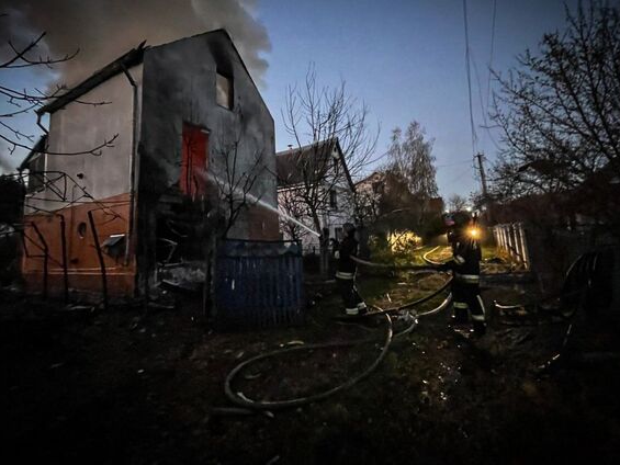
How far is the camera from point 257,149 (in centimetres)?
1271

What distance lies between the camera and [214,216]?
10412 millimetres

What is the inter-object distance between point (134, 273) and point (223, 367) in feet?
17.1

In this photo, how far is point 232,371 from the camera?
159 inches

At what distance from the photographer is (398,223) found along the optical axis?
20.6 meters

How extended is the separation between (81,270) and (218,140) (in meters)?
6.11

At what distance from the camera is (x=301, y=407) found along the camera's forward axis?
3.24 metres

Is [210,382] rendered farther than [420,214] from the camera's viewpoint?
No

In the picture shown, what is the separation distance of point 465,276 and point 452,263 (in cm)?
32

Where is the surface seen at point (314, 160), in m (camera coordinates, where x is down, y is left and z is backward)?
(-2.71, -0.18, -11.49)

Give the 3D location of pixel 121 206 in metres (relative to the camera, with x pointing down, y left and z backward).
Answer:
(-0.73, 5.33, -8.65)

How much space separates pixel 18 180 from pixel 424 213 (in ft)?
80.4

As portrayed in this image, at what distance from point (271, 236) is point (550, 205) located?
942cm

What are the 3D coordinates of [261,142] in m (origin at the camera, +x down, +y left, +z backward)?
(-3.86, 2.04, -13.01)

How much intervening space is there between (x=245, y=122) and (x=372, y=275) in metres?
7.90

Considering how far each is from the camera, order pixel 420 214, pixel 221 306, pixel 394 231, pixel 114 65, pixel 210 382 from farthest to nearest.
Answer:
1. pixel 420 214
2. pixel 394 231
3. pixel 114 65
4. pixel 221 306
5. pixel 210 382

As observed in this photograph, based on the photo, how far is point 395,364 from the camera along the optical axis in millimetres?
4168

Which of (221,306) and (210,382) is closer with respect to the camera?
(210,382)

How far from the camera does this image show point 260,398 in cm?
349

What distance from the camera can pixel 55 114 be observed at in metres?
12.0

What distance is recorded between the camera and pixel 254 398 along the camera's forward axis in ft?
11.5

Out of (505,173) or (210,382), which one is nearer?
(210,382)

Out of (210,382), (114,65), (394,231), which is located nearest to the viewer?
(210,382)
